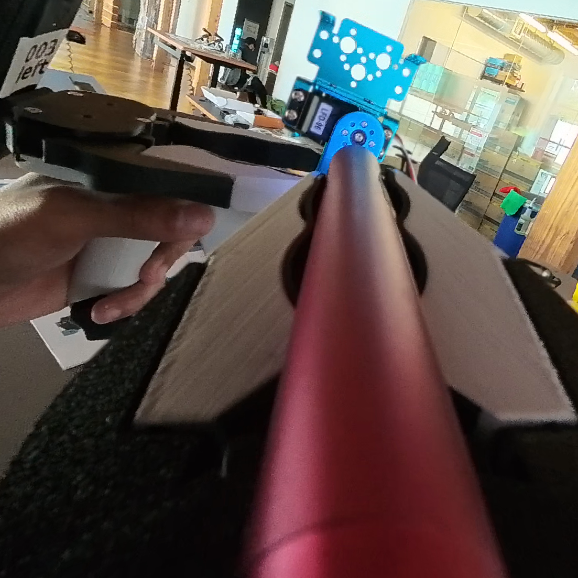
Input: Say the depth of the red screwdriver @ (347,396).
Output: 0.056m
Input: What is the distance between pixel (492,164) and the red screwdriver @ (347,396), measured point to point?
Output: 4.913m
Input: Distance to pixel (492,164) exceeds distance to pixel (561,312) by how much?
Output: 4.112m
Input: Camera distance of pixel (389,330)?
Output: 0.064m
Input: Roughly how far is pixel (541,434) from pixel (391,255) in the actual scene?
Output: 0.039m
Input: Estimate the distance between the camera and pixel (541,434).
Output: 0.060m
Input: Can you tell if pixel (545,233) is closer to the camera than pixel (181,341)? True or false?
Output: false
Input: What's the camera depth reading for pixel (391,255)?
Output: 0.082m
